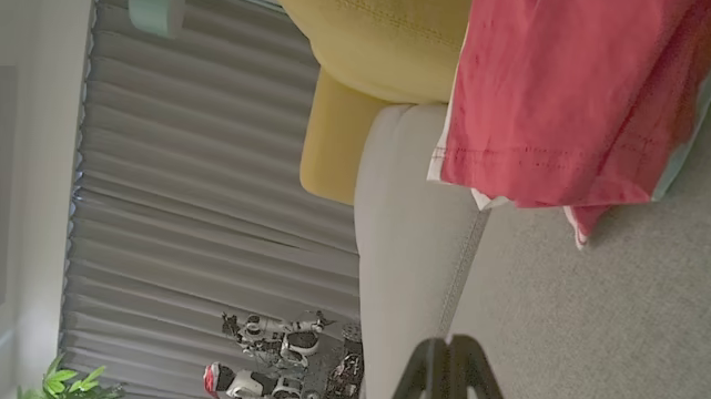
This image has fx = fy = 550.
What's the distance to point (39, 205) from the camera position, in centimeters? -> 376.6
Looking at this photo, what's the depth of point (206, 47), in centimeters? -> 382.8
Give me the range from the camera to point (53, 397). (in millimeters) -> 3405
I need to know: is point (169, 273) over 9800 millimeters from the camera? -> no
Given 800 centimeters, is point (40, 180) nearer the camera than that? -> yes
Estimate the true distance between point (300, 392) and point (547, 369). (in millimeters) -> 3673
